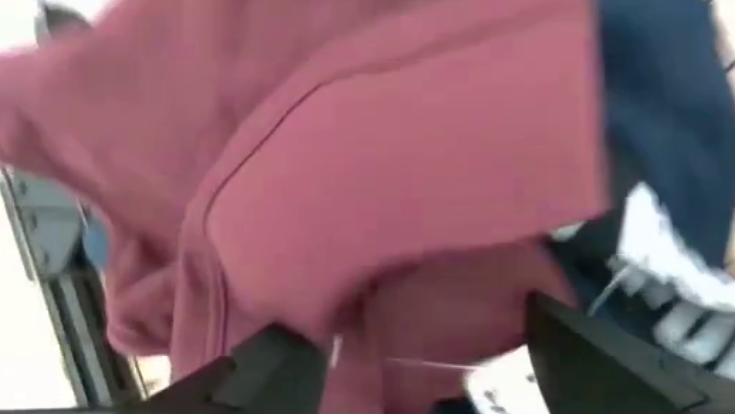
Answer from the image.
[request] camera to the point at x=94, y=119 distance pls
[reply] The camera is 123 millimetres from the point at x=94, y=119.
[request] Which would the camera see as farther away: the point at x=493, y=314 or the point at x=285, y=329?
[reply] The more distant is the point at x=493, y=314.
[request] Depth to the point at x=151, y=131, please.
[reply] Close to 120 millimetres.
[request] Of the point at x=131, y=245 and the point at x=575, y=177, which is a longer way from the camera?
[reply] The point at x=131, y=245 is the more distant one.
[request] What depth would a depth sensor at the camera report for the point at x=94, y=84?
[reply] Roughly 121 millimetres from the viewpoint.
